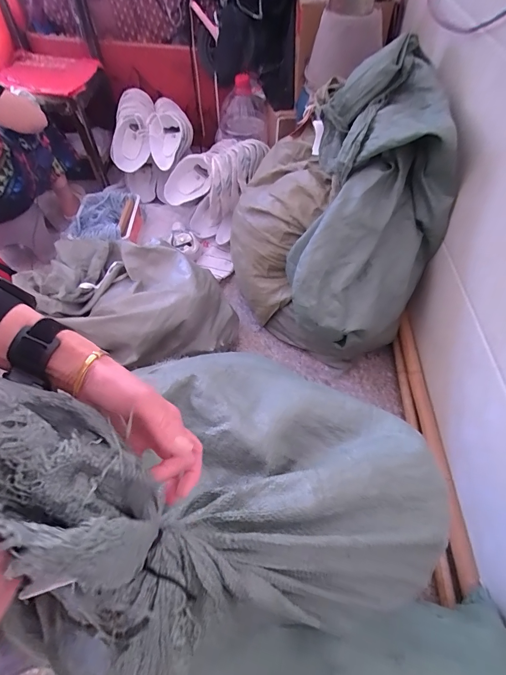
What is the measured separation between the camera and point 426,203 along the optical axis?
3.169ft

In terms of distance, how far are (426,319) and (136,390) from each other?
3.518ft

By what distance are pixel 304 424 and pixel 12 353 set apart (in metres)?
0.389

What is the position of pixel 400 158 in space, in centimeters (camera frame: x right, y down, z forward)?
(38.2, -46.6, 93.7)

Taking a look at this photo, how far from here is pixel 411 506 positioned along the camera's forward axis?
44.2cm

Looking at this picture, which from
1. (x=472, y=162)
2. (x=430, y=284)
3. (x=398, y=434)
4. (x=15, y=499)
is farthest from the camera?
(x=430, y=284)

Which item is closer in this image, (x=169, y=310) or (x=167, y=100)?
(x=169, y=310)

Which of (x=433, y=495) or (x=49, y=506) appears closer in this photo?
(x=49, y=506)

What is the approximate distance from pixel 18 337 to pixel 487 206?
3.462 feet

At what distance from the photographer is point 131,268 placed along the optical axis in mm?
1180

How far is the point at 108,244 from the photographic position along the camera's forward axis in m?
1.257

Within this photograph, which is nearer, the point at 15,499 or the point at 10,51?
the point at 15,499

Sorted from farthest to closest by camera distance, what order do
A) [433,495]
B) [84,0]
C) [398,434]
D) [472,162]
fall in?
[84,0]
[472,162]
[398,434]
[433,495]

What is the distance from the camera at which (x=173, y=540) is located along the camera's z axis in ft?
1.073

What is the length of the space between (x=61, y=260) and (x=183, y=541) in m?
1.125

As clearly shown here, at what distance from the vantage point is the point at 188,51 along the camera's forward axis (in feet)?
4.613

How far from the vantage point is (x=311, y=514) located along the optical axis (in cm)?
41.0

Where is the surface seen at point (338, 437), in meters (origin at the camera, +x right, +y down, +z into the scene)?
(0.131, 0.154, 0.554)

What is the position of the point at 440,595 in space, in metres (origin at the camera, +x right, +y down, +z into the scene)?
(0.468, 0.644, 0.898)

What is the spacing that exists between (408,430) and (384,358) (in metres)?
0.781

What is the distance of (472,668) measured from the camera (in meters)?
0.602

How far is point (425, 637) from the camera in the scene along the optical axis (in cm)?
63.6

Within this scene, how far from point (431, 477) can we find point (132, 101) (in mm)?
1680
